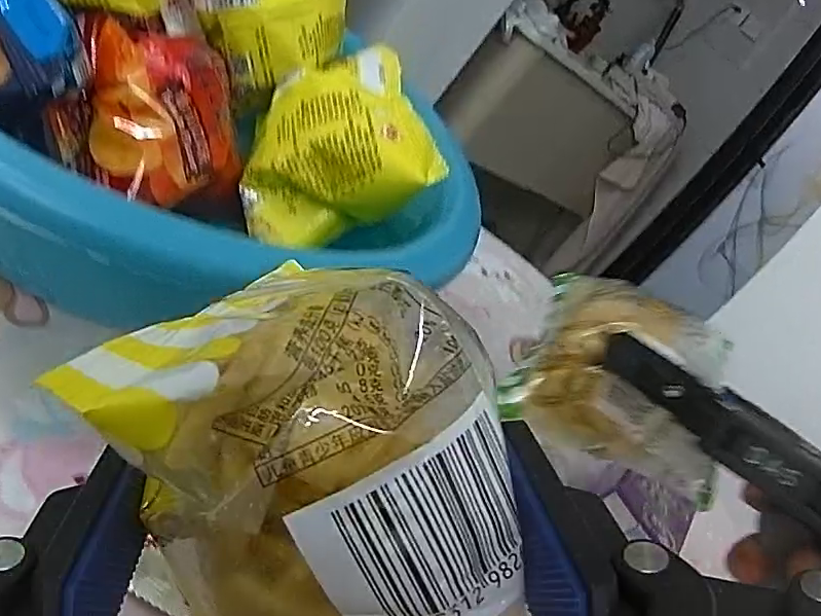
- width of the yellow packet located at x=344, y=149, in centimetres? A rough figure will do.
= 10
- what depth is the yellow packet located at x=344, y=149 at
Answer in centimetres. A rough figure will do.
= 30
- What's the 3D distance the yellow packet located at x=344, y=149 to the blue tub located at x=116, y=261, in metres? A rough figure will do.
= 0.15
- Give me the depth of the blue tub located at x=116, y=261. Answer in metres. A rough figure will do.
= 0.17
